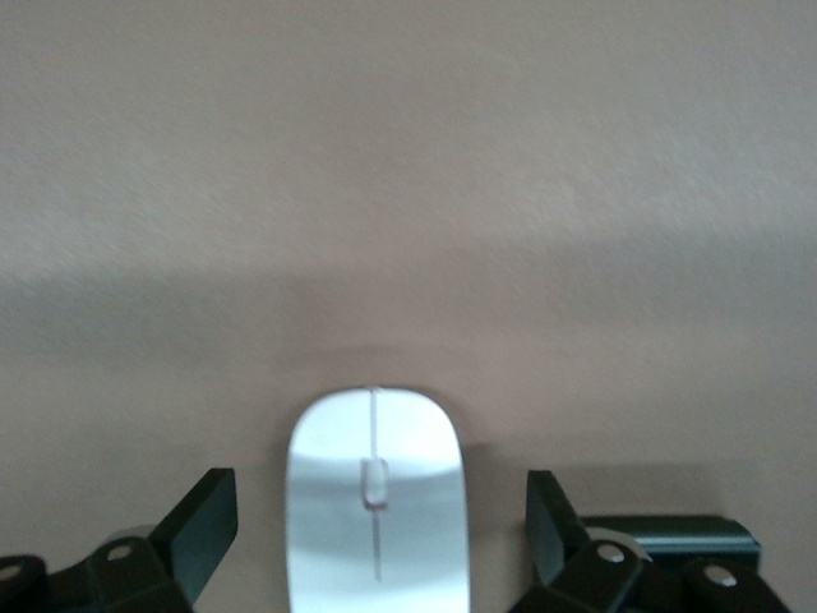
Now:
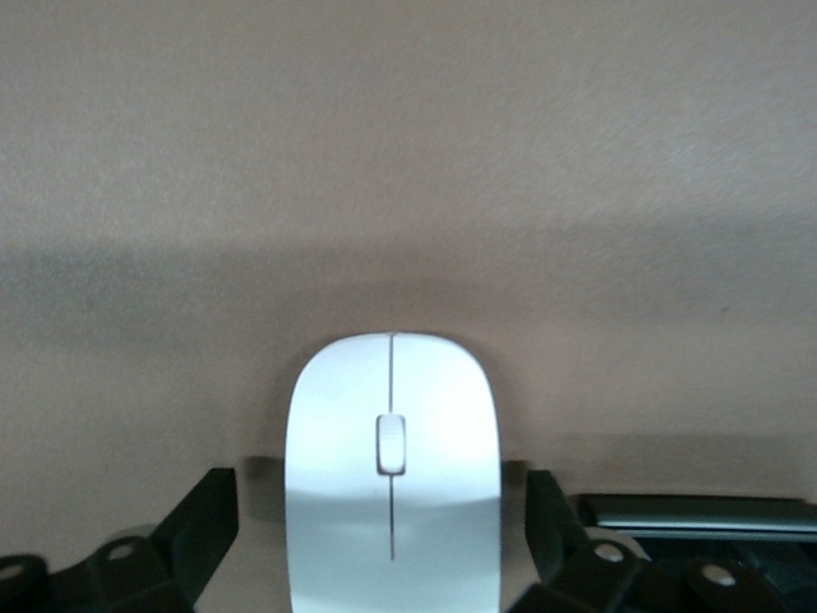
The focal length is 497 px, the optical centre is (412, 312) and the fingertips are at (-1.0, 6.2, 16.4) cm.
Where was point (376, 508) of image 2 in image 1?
[363, 536]
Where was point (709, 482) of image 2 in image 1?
[643, 504]
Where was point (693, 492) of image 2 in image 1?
[631, 513]
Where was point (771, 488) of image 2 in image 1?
[694, 508]
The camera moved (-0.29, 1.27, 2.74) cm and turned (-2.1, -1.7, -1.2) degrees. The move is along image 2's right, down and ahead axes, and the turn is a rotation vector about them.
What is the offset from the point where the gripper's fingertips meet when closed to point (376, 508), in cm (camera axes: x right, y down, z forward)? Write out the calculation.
In image 1: (363, 536)
Lens distortion: small
Corrected for the turn = (363, 536) rotated by (2.1, 1.7, 1.2) degrees = (374, 513)
Parallax in y = 513 − 508 = 5 px, too small to triangulate
Depth ≈ 12.3 cm
Right of the camera = (x − centre x) × depth / focal length = (376 − 412) × 12.3 / 497 = -0.9 cm
Down from the camera = (y − centre y) × depth / focal length = (508 − 312) × 12.3 / 497 = 4.9 cm
From the fingertips = (right, down, depth) − fingertips = (-0.9, 4.9, 12.3) − (-1.0, 6.2, 16.4) = (0.1, -1.3, -4.1) cm
Is that point where the fingertips would close? maybe
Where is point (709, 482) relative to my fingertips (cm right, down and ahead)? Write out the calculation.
In image 1: (643, 504)
Lens distortion: small
Corrected for the turn = (643, 504) rotated by (2.1, 1.7, 1.2) degrees = (654, 491)
Parallax in x = 654 − 709 = -55 px
Pixels from centre = 654 − 412 = 242 px
Depth = (focal length × move right − pixels from centre × move ahead) / parallax = (497 × (-0.29) − 242 × 2.74) / (-55) = (-144.13 − 663.08) / (-55) = -807.21 / (-55) = 14.7 cm
Right of the camera = (x − centre x) × depth / focal length = (709 − 412) × 14.7 / 497 = 8.8 cm
Down from the camera = (y − centre y) × depth / focal length = (482 − 312) × 14.7 / 497 = 5.0 cm
From the fingertips = (right, down, depth) − fingertips = (8.8, 5.0, 14.7) − (-1.0, 6.2, 16.4) = (9.8, -1.2, -1.7) cm
Is that point where the fingertips would close? no
